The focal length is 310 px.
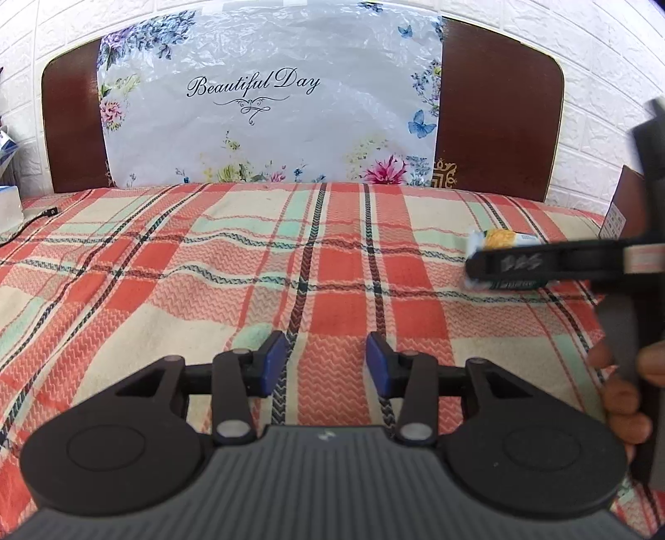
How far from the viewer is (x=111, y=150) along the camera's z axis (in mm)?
340

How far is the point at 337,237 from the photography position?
23.7 cm

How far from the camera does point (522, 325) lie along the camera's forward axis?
166 millimetres

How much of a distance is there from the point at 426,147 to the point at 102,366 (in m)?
0.383

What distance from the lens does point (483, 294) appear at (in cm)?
19.0

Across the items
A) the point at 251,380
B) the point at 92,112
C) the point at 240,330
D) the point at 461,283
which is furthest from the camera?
the point at 92,112

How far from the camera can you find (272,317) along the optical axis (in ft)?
0.540

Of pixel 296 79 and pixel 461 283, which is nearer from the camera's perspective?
pixel 461 283

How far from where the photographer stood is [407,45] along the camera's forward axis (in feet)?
0.920

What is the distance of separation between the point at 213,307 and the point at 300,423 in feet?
0.281

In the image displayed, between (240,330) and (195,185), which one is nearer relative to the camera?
(240,330)

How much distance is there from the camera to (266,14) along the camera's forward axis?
0.262m

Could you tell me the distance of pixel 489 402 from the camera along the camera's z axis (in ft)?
0.212

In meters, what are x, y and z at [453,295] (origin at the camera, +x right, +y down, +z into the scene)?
(0.083, 0.017, 0.188)

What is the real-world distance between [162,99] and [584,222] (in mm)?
570

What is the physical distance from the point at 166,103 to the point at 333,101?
20.9 centimetres

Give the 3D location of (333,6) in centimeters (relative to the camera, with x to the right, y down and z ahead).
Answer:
(1.1, -29.8, 25.9)
